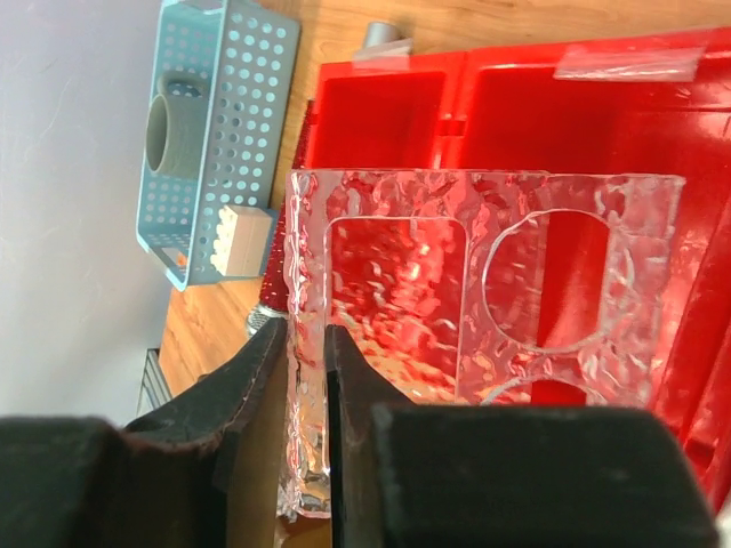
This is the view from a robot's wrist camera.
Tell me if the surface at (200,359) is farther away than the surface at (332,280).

yes

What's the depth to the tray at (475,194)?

5.5 inches

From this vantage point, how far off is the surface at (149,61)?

24.9 inches

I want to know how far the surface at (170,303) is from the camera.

30.4 inches

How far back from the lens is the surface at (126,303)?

31.1 inches

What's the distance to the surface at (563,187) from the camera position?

5.4 inches

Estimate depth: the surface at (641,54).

6.5 inches

